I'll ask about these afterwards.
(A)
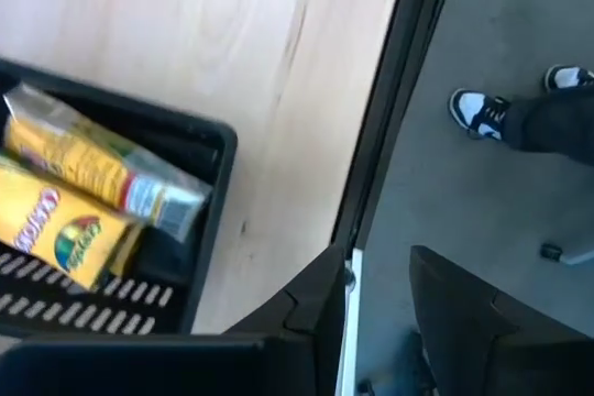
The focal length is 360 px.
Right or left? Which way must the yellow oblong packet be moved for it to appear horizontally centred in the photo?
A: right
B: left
A

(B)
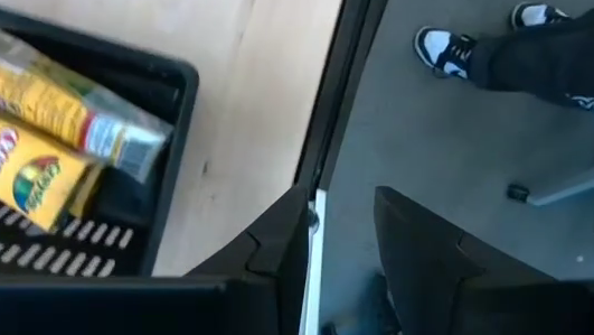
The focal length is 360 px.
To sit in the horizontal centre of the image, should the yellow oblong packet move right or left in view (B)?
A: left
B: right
B

